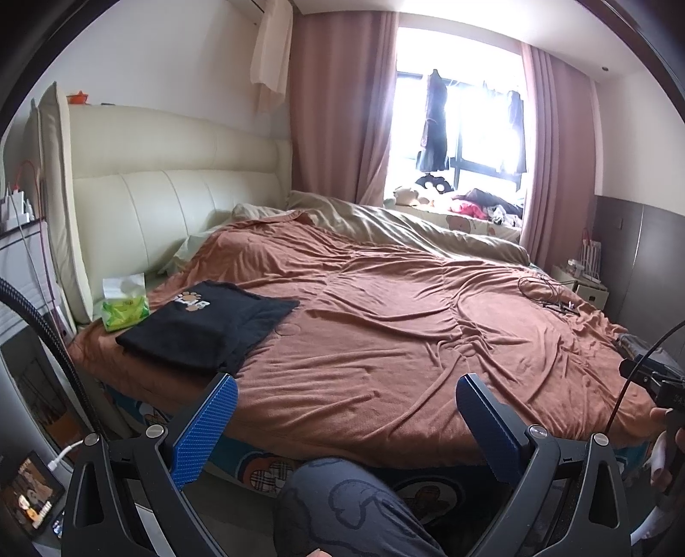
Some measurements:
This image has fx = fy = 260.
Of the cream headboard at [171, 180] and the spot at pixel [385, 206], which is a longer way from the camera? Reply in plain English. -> My answer is the spot at pixel [385, 206].
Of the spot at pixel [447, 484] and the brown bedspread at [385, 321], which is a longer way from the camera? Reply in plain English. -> My answer is the brown bedspread at [385, 321].
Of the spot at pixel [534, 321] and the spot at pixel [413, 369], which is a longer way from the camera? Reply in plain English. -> My answer is the spot at pixel [534, 321].
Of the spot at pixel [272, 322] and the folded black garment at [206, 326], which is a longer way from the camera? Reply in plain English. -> My answer is the spot at pixel [272, 322].
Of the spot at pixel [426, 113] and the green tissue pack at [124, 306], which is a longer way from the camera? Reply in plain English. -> My answer is the spot at pixel [426, 113].
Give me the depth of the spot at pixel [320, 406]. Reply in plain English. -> Approximately 357 millimeters.
